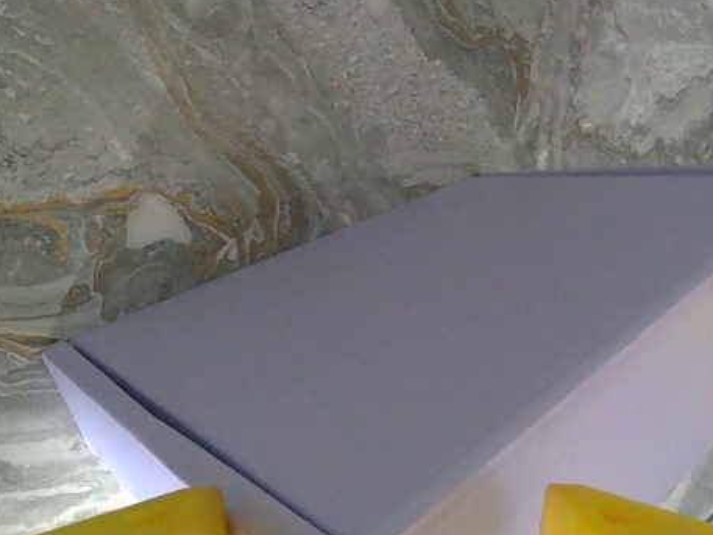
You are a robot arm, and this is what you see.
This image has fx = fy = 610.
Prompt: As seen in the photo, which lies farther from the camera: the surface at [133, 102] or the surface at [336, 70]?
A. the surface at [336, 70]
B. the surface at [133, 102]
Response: A

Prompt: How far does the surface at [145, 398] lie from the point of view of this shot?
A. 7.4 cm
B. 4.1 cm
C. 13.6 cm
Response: C

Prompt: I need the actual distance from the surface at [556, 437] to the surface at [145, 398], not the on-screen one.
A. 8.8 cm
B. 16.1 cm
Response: A

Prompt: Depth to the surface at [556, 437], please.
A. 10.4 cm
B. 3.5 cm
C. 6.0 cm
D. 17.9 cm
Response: A

